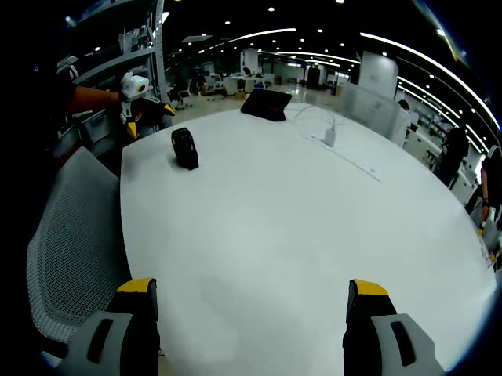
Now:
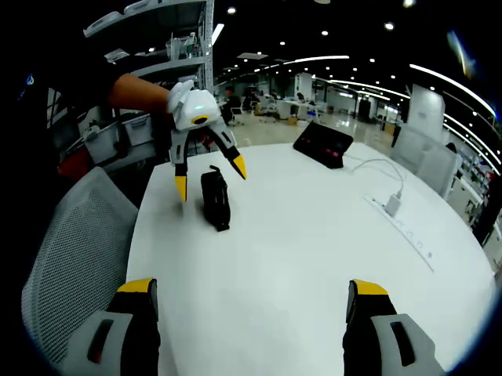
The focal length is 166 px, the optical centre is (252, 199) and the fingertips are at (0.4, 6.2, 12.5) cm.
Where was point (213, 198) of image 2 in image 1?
[184, 144]
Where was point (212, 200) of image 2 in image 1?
[183, 146]
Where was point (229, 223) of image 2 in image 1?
[198, 162]
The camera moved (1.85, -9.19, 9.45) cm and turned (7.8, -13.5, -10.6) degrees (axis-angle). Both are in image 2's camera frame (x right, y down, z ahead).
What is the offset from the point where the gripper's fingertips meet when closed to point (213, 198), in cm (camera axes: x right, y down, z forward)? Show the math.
Same point in image 1: (184, 144)
Lens distortion: too large to triangulate
Depth by eye ≈ 29.7 cm
Right of the camera = (x - centre x) * depth / focal length = (213 - 252) * 29.7 / 166 = -7.0 cm
Down from the camera = (y - centre y) * depth / focal length = (198 - 199) * 29.7 / 166 = -0.2 cm
Offset = (right, down, depth) - fingertips = (-7.0, -0.2, 29.7) - (0.4, 6.2, 12.5) = (-7.4, -6.4, 17.2) cm
Between the fingers? no
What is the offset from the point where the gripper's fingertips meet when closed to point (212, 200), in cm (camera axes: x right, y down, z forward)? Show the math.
Same point in image 1: (183, 146)
Lens distortion: too large to triangulate
Depth by eye ≈ 29.7 cm
Right of the camera ≈ -7.3 cm
Down from the camera ≈ 0.1 cm
Offset = (right, down, depth) - fingertips = (-7.3, 0.1, 29.7) - (0.4, 6.2, 12.5) = (-7.7, -6.1, 17.2) cm
Between the fingers? no
